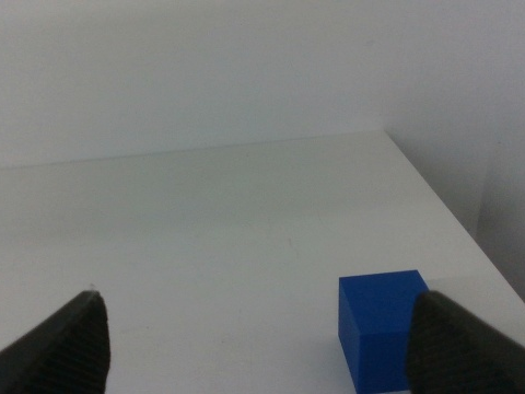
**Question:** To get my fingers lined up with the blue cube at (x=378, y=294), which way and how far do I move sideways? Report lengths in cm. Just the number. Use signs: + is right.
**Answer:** 8.0

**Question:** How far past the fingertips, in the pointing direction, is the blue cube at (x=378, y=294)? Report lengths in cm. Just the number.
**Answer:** 15.3

